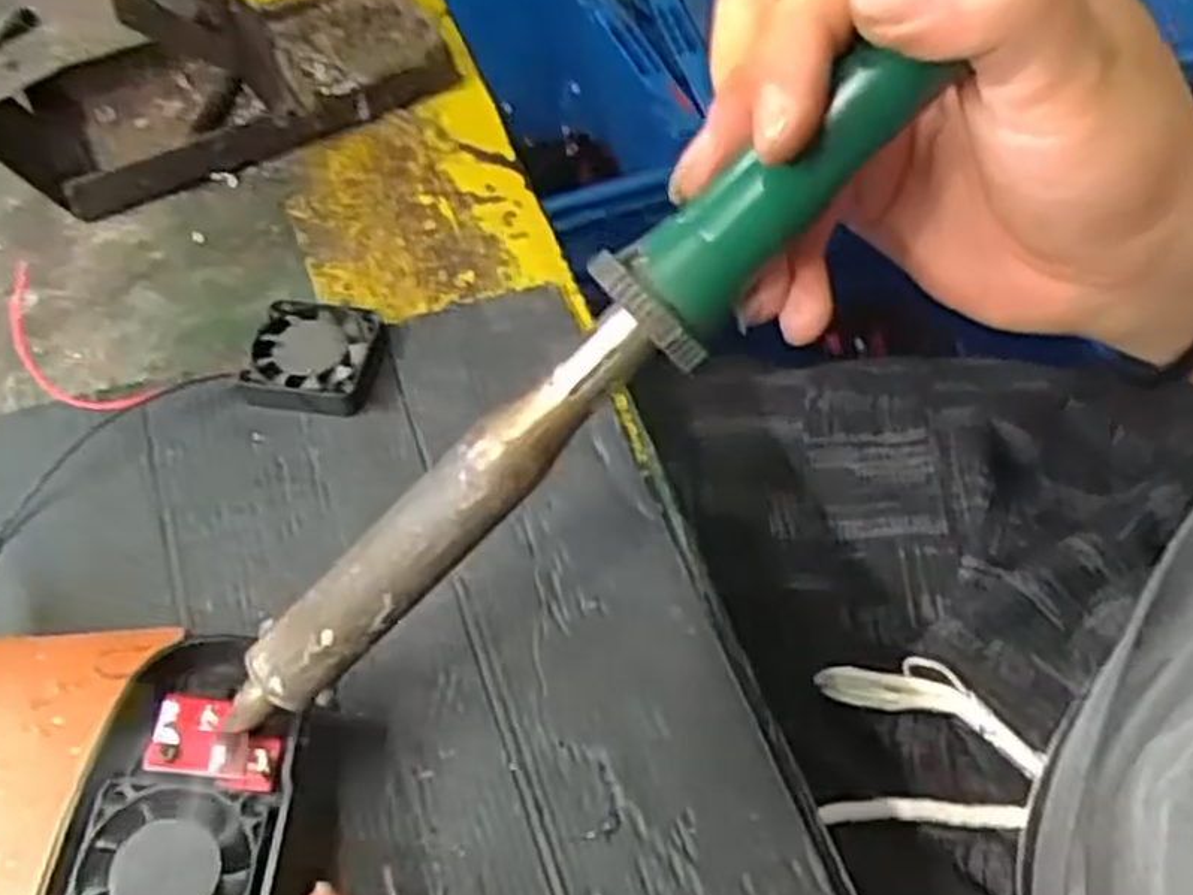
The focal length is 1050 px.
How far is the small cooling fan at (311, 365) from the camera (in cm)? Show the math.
Edges: (239, 370), (377, 370)
Real span ≈ 4.7 cm
Span in the image = 377 − 239 = 138 px
Distance from the camera = focal length × real span ÷ span in the image = 1050 × 4.7 ÷ 138 = 35.8 cm
